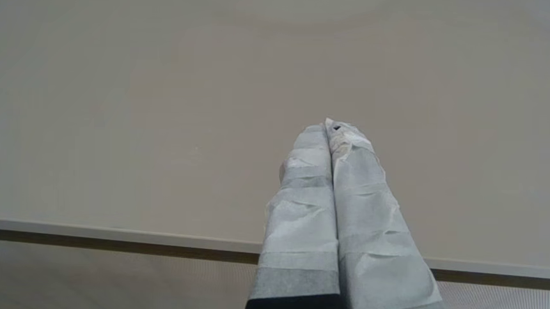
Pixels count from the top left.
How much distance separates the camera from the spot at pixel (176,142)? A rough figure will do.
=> 25 centimetres
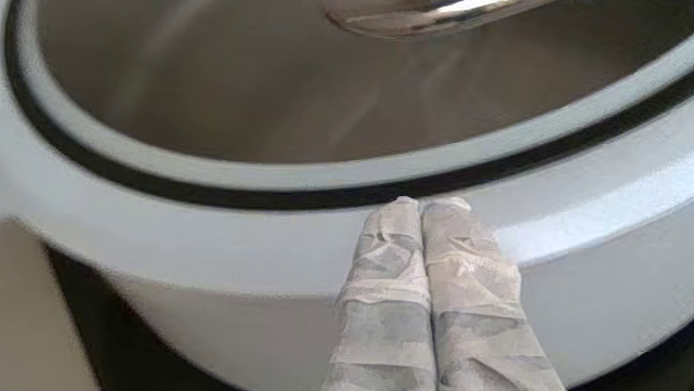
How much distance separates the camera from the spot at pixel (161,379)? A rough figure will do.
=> 29 centimetres
